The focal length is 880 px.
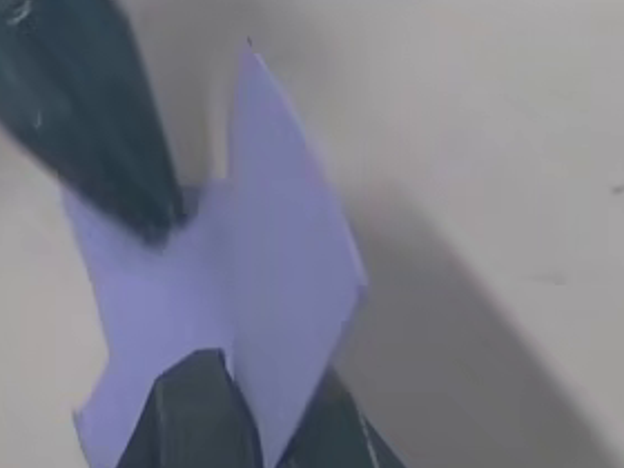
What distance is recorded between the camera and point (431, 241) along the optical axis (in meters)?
0.149

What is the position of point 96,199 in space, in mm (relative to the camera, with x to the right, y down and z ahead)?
(-39, -6, 155)

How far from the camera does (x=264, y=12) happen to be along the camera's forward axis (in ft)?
0.662

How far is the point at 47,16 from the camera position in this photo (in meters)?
0.153

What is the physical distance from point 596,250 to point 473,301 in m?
0.019

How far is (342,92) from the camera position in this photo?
178 mm

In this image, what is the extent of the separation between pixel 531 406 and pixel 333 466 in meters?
0.062

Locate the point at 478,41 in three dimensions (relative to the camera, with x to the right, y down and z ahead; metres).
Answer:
(0.031, -0.037, 0.176)

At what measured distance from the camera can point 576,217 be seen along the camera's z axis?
0.144 metres

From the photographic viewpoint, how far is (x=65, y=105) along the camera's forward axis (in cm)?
15.0

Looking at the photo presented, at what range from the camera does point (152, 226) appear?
160 mm

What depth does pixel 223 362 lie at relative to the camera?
0.272ft

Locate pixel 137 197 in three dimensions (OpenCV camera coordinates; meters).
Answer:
(-0.032, -0.007, 0.156)

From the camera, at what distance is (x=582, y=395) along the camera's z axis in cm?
12.4

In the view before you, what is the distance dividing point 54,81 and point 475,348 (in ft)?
0.274
